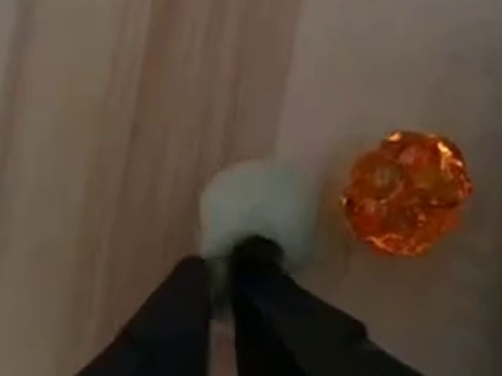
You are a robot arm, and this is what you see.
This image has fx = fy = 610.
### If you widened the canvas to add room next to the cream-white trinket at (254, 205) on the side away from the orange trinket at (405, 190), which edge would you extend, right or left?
Left

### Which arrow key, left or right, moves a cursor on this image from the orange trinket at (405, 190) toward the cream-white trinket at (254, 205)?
Left

